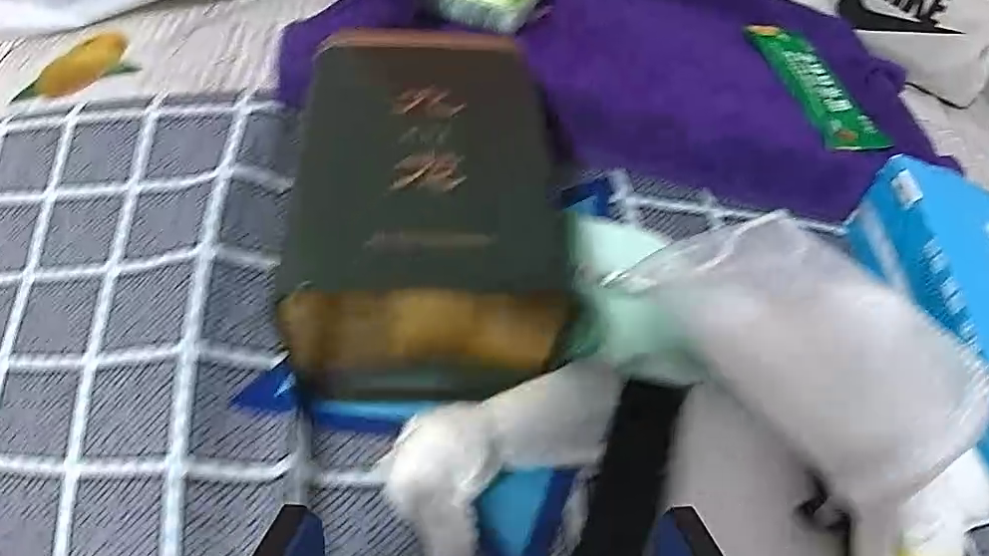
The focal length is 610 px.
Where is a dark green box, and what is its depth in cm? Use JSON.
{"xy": [421, 206], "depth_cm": 15.7}
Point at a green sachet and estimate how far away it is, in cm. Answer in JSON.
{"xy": [820, 89], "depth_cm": 33.1}
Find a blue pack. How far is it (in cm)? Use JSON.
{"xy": [967, 286], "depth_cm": 19.1}
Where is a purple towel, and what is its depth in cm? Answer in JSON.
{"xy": [658, 67], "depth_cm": 31.4}
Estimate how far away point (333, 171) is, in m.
0.161
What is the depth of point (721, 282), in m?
0.178
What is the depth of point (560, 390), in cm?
18.4
